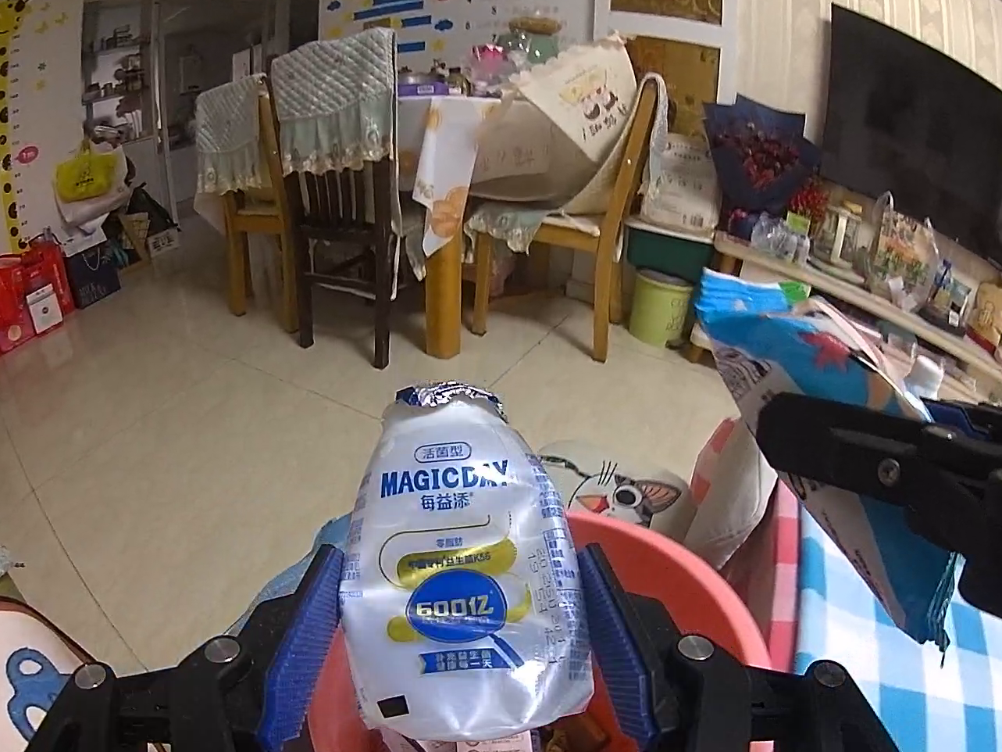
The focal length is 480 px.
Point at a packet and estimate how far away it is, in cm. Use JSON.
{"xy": [464, 627], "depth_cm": 9.8}
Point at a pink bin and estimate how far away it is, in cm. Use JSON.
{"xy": [638, 560], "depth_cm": 25.8}
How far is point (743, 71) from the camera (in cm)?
109.1
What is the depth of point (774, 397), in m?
0.093
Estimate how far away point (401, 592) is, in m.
0.104
